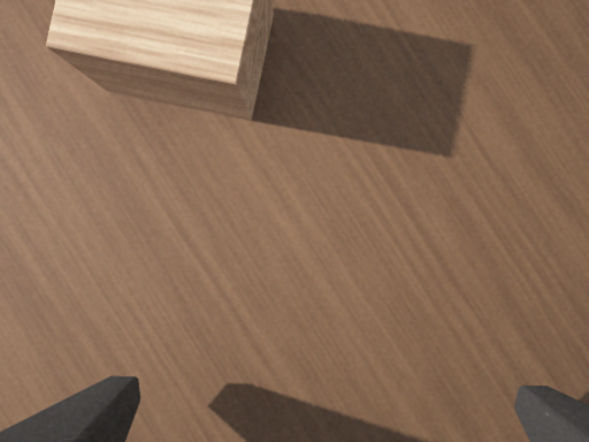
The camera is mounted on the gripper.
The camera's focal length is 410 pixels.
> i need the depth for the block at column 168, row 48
9.1 centimetres
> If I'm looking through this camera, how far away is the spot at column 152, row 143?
12.1 centimetres
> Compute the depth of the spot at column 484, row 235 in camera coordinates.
12.0 centimetres
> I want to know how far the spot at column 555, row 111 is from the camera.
12.1 centimetres
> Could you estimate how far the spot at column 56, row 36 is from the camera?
9.2 centimetres
